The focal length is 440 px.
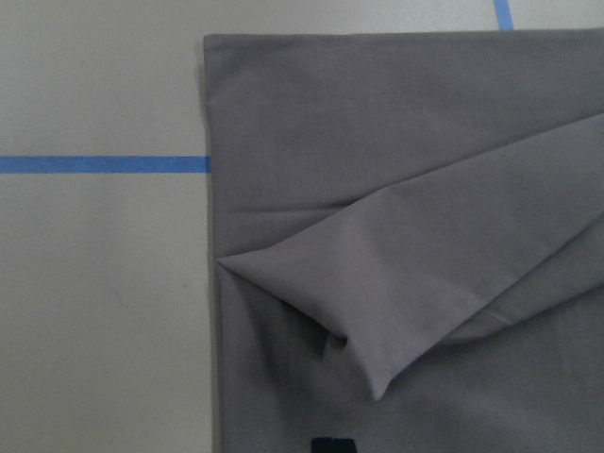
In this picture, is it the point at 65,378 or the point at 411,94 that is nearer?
the point at 65,378

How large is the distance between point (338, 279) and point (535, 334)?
10.7cm

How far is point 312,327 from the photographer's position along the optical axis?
22.4cm

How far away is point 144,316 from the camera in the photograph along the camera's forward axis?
22.1 cm

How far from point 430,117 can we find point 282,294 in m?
0.14

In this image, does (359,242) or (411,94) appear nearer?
(359,242)

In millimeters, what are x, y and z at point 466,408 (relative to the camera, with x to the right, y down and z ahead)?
(81, 89, 217)

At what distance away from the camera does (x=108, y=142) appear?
0.25 m

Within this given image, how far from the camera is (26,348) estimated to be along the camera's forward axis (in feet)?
0.70

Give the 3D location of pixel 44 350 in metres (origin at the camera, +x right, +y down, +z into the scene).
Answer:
(-0.126, 0.059, 0.214)

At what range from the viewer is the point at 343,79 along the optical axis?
10.52 inches

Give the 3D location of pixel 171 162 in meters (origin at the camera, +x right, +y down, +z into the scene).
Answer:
(-0.073, -0.037, 0.245)

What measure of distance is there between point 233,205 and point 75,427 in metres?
0.13

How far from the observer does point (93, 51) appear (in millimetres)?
264

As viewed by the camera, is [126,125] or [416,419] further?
[126,125]

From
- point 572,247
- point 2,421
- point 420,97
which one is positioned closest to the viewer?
point 2,421

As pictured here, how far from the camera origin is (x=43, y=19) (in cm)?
26.8

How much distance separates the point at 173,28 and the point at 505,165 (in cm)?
21.7

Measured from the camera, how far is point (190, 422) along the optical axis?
0.685ft

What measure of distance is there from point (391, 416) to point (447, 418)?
1.11 inches

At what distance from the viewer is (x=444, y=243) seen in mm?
239

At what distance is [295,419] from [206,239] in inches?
3.99

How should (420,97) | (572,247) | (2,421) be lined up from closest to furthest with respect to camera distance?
(2,421) → (572,247) → (420,97)
